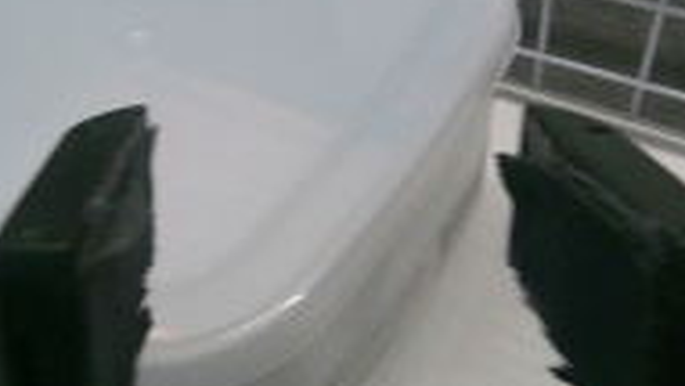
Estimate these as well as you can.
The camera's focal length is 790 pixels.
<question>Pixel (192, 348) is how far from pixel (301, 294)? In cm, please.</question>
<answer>Best guess: 1.8 centimeters.</answer>
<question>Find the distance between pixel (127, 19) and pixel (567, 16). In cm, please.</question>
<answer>Roughly 141.7 centimeters in a straight line.</answer>
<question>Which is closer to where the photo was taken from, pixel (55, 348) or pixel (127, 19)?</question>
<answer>Pixel (55, 348).</answer>
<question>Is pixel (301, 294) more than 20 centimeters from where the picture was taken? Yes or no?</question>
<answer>No.</answer>
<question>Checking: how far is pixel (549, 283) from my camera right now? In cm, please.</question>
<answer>The depth is 9.1 centimeters.</answer>
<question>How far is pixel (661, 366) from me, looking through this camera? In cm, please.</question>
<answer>I'd say 7.5 centimeters.</answer>
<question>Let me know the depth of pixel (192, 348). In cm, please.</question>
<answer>Roughly 10.4 centimeters from the viewpoint.</answer>
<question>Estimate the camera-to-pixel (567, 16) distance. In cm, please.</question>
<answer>It's about 148.1 centimeters away.</answer>
